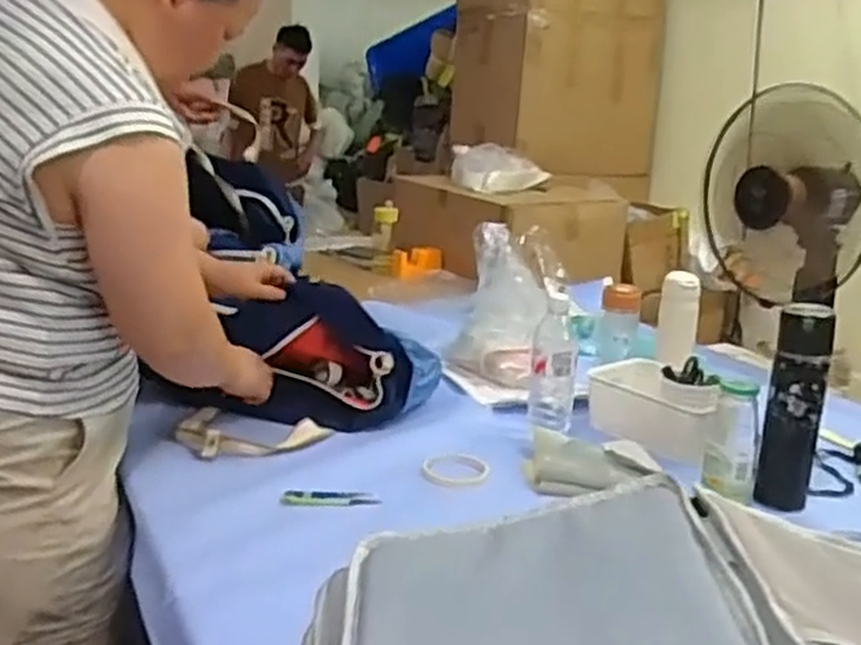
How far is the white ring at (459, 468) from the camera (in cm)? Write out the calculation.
Edges: (420, 469), (490, 469)
Physical span ~ 9.5 cm
Span in the image = 490 - 420 = 70 px
Focal length ~ 860 px
Distance = focal length * physical span / span in the image = 860 * 9.5 / 70 = 116.7 cm
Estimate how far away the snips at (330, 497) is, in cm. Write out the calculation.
Edges: (280, 497), (379, 500)
Physical span ~ 12.5 cm
Span in the image = sqrt((379 - 280)**2 + (500 - 497)**2) = 99 px
Distance = focal length * physical span / span in the image = 860 * 12.5 / 99 = 108.6 cm
